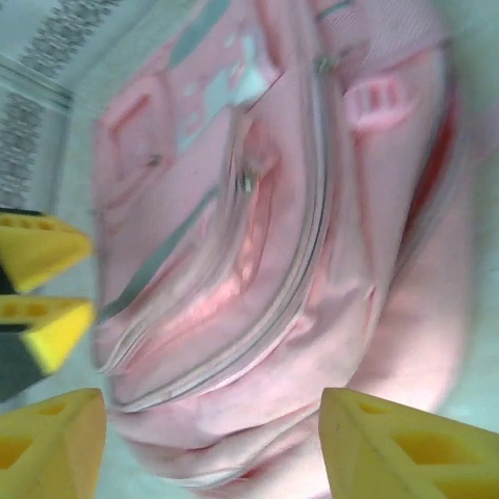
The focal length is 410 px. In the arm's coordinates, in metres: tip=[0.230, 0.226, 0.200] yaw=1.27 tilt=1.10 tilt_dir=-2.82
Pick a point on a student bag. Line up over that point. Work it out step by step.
Student bag: pixel (293, 208)
Where the gripper would land: (485, 404)
Offset right in the picture: about -0.041 m
Offset up in the picture: about 0.098 m
Picture right, in the arm's axes = (cos(yaw), sin(yaw)) = (cos(1.27), sin(1.27)) = (0.296, 0.955)
Picture up, in the arm's axes = (-sin(yaw), cos(yaw)) = (-0.955, 0.296)
Move = offset right * picture right + offset up * picture up = -0.041 * (0.296, 0.955) + 0.098 * (-0.955, 0.296) = (-0.106, -0.010) m
Goal = tip + move = (0.230, 0.226) + (-0.106, -0.010) = (0.124, 0.216) m
Distance to move = sqrt((-0.106)^2 + (-0.010)^2) = 0.106 m
Lined up to begin with (within 0.02 m)? 0.106 >= 0.02, so no
